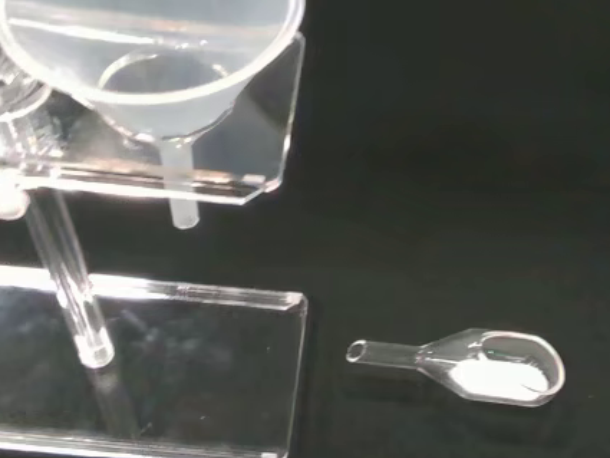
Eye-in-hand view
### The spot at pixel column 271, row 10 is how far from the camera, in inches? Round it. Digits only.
11

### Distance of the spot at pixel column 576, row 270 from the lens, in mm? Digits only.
478

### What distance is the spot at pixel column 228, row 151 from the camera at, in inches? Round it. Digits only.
11

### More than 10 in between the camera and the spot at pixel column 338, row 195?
Yep.

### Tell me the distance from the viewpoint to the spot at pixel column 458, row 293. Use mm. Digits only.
468

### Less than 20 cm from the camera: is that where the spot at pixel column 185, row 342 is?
Nope.

